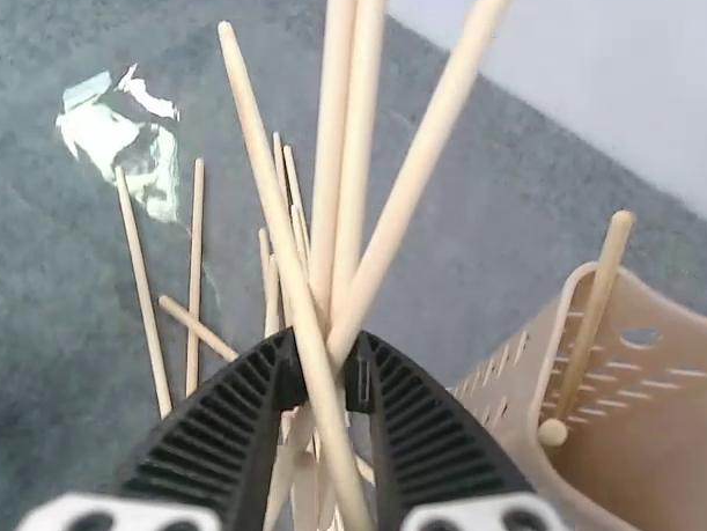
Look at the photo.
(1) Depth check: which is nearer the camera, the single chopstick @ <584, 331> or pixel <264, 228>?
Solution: single chopstick @ <584, 331>
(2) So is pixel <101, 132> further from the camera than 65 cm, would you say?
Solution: Nope
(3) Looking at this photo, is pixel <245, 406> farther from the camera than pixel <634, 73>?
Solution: Nope
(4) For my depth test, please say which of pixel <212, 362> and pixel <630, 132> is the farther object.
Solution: pixel <630, 132>
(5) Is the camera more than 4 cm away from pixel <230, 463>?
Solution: Yep
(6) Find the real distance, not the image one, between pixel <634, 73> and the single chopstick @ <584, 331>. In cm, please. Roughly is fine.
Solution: 26
